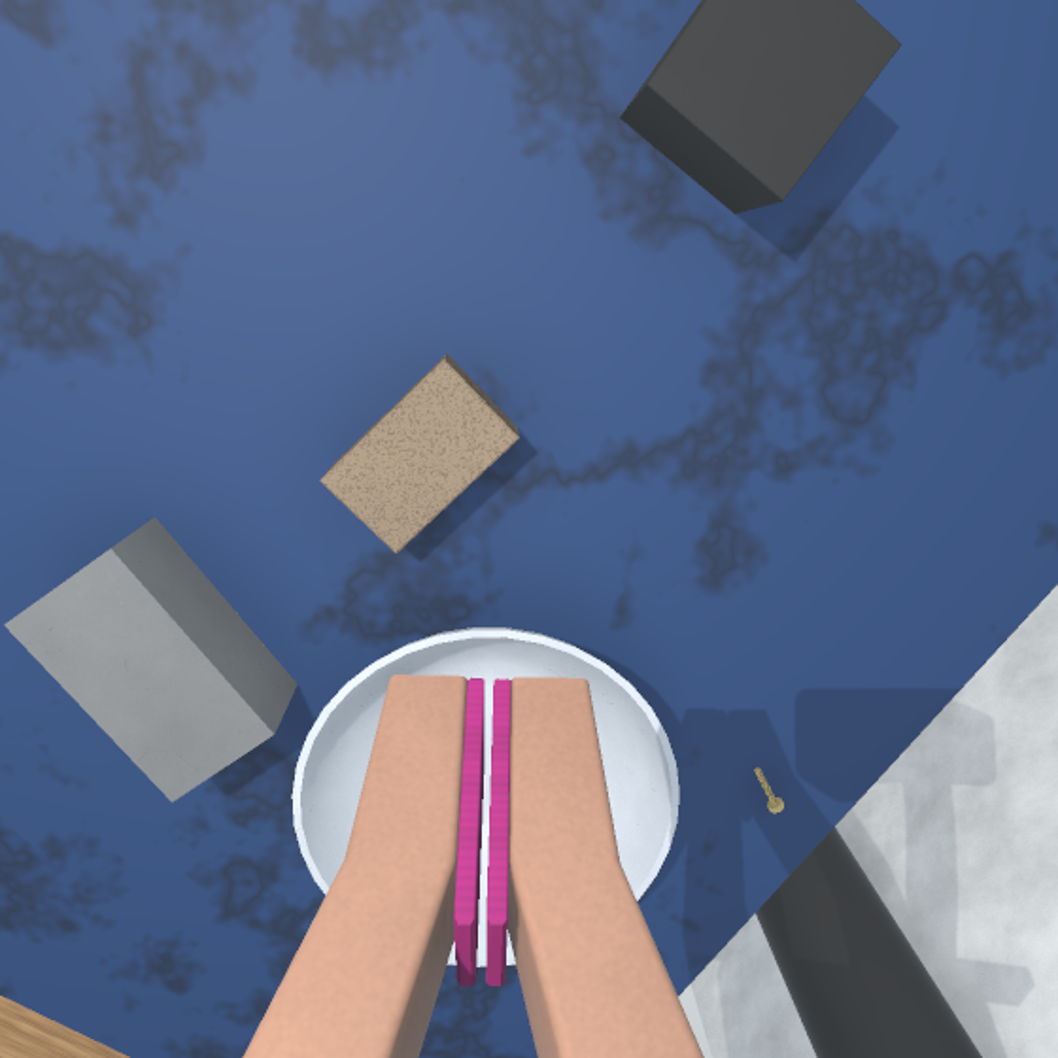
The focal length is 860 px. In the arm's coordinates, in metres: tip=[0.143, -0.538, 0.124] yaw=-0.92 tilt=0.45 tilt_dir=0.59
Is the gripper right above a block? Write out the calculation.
Block: at (758, 91)
Where the gripper would land: (487, 434)
Offset right in the picture ~ 0.081 m
Offset up in the picture ~ 0.111 m
Picture right, in the arm's axes = (cos(yaw), sin(yaw)) = (cos(-0.92), sin(-0.92)) = (0.606, -0.796)
Picture up, in the arm's axes = (-sin(yaw), cos(yaw)) = (0.796, 0.606)
Move = offset right * picture right + offset up * picture up = 0.081 * (0.606, -0.796) + 0.111 * (0.796, 0.606) = (0.137, 0.003) m
New position = tip + move = (0.143, -0.538) + (0.137, 0.003) = (0.280, -0.535) m
Distance to move = sqrt(0.137**2 + 0.003**2) = 0.137 m
Lined up (within 0.02 m)? 0.137 >= 0.02, so no
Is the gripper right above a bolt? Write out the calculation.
Bolt: at (773, 800)
Where the gripper would land: (487, 434)
Offset right in the picture ~ 0.131 m
Offset up in the picture ~ -0.168 m
Picture right, in the arm's axes = (cos(yaw), sin(yaw)) = (cos(-0.92), sin(-0.92)) = (0.606, -0.796)
Picture up, in the arm's axes = (-sin(yaw), cos(yaw)) = (0.796, 0.606)
Move = offset right * picture right + offset up * picture up = 0.131 * (0.606, -0.796) + (-0.168) * (0.796, 0.606) = (-0.054, -0.206) m
New position = tip + move = (0.143, -0.538) + (-0.054, -0.206) = (0.089, -0.744) m
Distance to move = sqrt((-0.054)**2 + (-0.206)**2) = 0.213 m
Lined up (within 0.02 m)? 0.213 >= 0.02, so no
